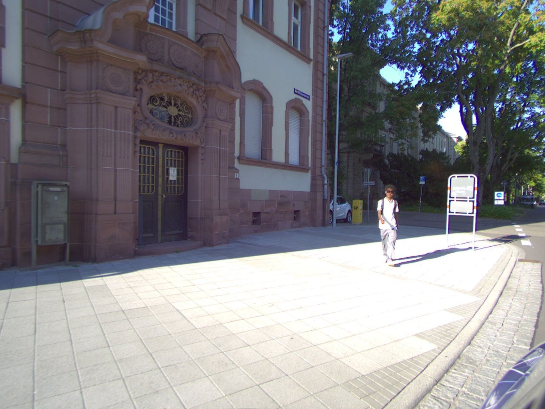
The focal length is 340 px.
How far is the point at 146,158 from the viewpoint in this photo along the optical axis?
772 cm

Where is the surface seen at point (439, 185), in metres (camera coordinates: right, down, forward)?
(15.75, -1.73, 33.33)

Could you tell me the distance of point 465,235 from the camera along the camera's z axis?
45.9 ft

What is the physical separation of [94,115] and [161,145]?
193 centimetres

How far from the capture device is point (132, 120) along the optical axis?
6764mm

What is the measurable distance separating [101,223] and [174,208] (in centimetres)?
228

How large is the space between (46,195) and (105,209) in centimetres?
105

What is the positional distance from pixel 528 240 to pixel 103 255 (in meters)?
14.4

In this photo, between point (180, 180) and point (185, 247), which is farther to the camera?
point (180, 180)

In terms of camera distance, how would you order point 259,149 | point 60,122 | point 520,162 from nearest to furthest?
point 60,122, point 259,149, point 520,162

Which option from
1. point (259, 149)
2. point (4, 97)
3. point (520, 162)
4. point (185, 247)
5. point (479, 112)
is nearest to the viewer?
point (4, 97)

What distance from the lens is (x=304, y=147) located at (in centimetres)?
1400

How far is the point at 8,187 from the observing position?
5603 mm

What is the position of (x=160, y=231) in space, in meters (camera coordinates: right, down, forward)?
(-2.73, 0.64, 8.04)

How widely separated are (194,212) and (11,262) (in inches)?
157

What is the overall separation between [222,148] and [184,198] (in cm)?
163

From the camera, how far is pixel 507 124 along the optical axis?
40439mm

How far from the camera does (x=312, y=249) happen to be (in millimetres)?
8812

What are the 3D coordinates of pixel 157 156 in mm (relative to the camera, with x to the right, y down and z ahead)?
(-2769, -1093, 7922)

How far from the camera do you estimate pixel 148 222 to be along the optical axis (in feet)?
25.6

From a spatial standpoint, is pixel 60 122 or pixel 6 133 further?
pixel 60 122

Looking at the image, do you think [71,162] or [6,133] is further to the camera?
[71,162]

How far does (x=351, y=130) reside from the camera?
30.2m
